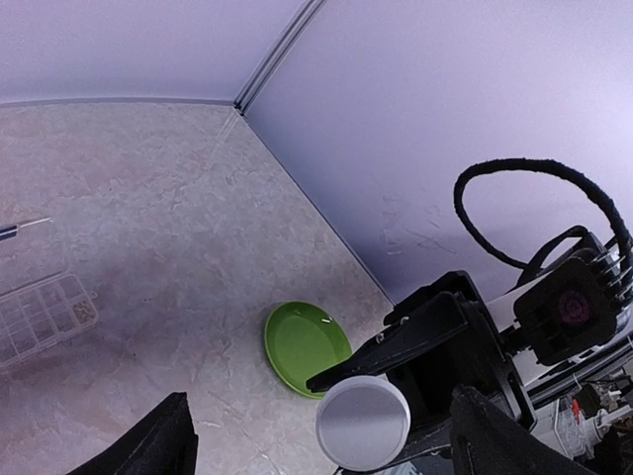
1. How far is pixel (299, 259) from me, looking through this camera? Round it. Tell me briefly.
Pixel (299, 259) sits about 61 cm away.
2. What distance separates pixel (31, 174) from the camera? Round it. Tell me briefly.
Depth: 36 cm.
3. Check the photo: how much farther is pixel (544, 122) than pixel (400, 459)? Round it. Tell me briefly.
Close to 42 cm.
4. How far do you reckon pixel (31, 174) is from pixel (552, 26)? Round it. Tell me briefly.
Approximately 89 cm.
